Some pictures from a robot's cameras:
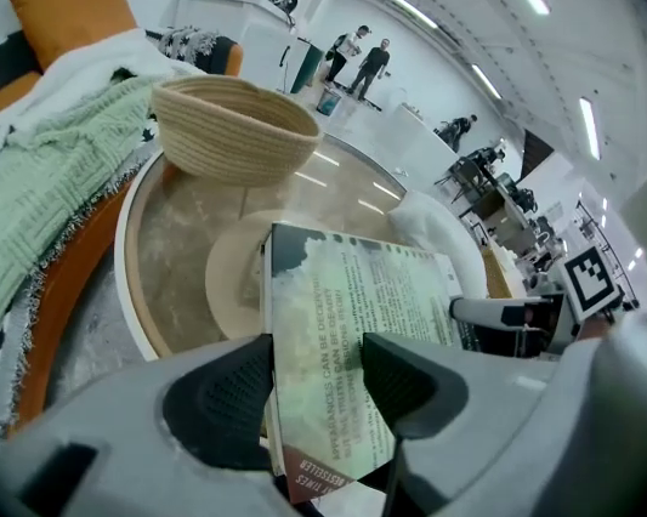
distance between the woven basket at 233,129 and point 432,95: 595 centimetres
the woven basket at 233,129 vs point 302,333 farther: the woven basket at 233,129
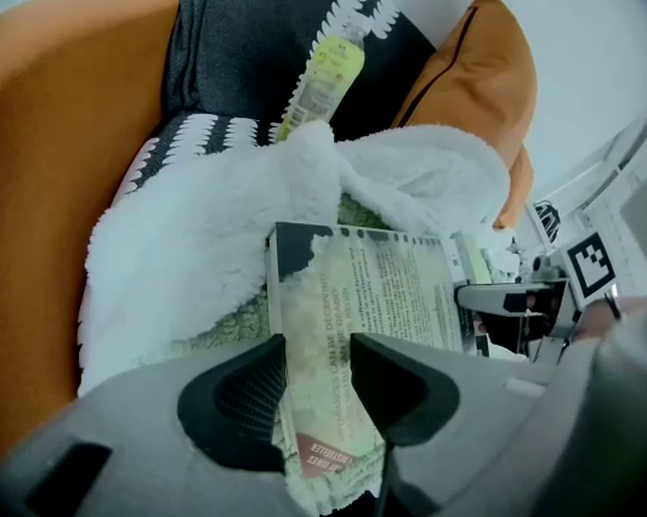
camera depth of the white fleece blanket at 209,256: 10 centimetres
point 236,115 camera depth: 23 centimetres
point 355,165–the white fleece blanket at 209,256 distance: 17 centimetres
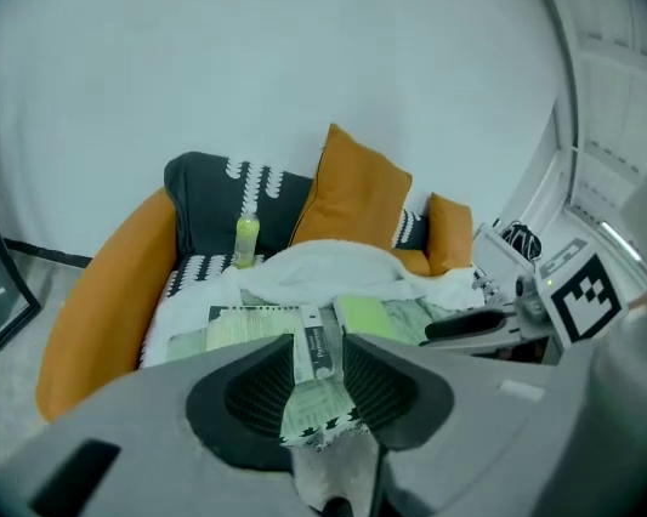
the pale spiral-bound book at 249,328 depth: 35 centimetres
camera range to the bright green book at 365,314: 49 centimetres
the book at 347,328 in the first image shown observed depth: 12 centimetres
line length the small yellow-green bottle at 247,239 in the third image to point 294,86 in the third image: 48 centimetres
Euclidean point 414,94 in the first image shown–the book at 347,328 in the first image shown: 587 centimetres
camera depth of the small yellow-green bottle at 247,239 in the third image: 49 centimetres
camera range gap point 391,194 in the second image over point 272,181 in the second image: 6 centimetres
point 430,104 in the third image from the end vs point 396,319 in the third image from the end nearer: point 396,319 in the third image from the end
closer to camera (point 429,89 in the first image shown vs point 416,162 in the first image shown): point 416,162 in the first image shown
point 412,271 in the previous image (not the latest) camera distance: 16 centimetres
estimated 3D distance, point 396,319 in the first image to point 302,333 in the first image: 8 centimetres
